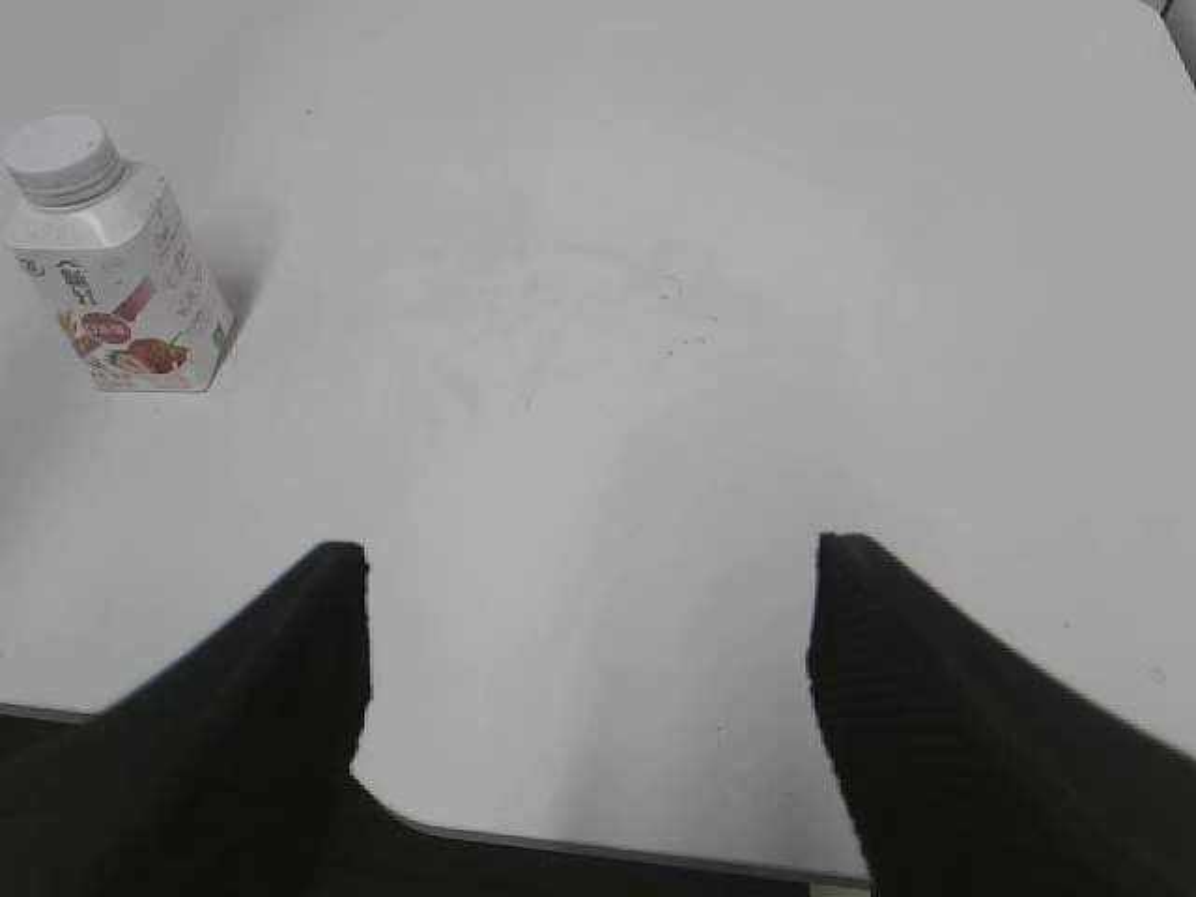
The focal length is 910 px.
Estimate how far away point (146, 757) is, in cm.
7.3
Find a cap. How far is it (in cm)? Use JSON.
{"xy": [64, 159], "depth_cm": 35.7}
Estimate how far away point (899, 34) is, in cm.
61.7
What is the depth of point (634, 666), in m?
0.359
